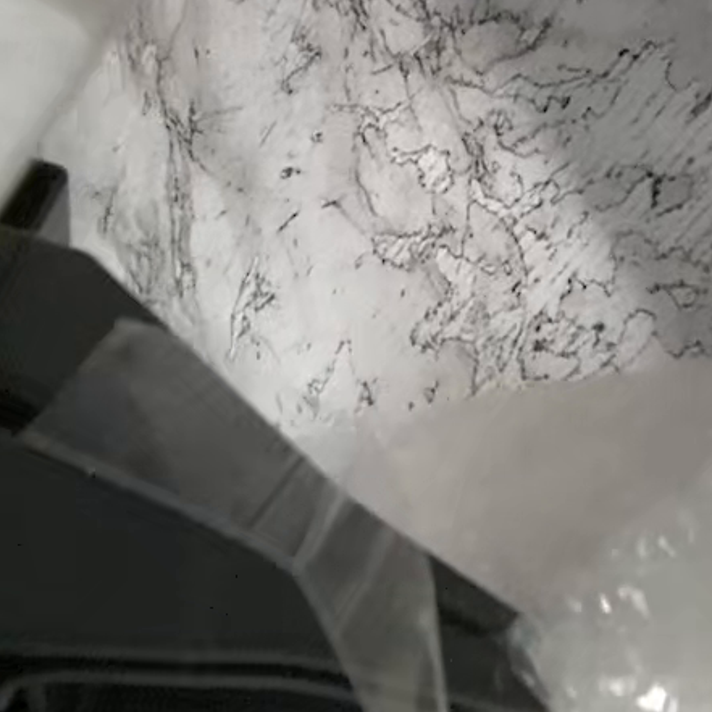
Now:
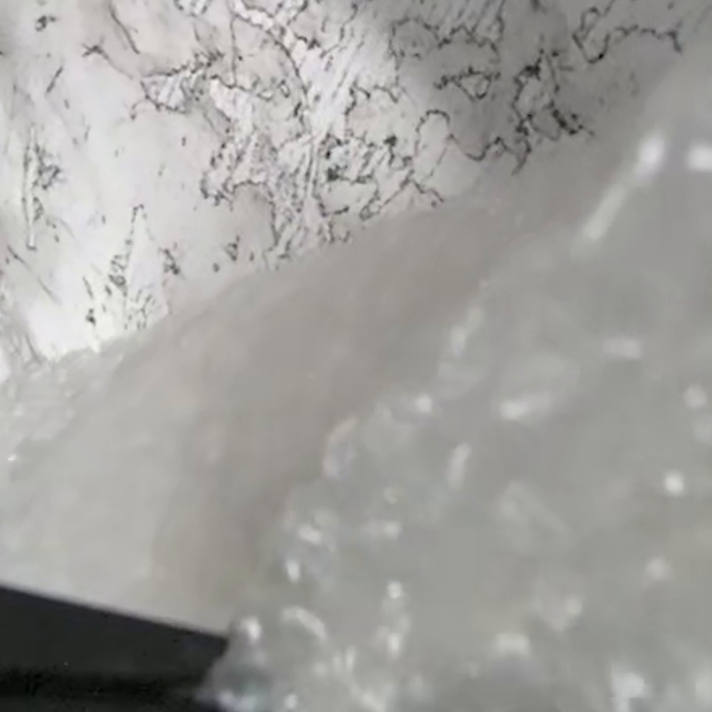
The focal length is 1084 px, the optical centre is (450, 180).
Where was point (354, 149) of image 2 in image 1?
[563, 328]
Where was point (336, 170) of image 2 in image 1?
[543, 342]
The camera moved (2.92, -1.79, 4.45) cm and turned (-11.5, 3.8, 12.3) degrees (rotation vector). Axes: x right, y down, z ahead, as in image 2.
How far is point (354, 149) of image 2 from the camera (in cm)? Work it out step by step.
In image 1: (563, 328)
Lens distortion: small, but non-square pixels can throw off triangulation
Depth ≈ 21.2 cm
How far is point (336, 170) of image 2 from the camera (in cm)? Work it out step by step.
In image 1: (543, 342)
Lens distortion: small, but non-square pixels can throw off triangulation
Depth ≈ 21.6 cm
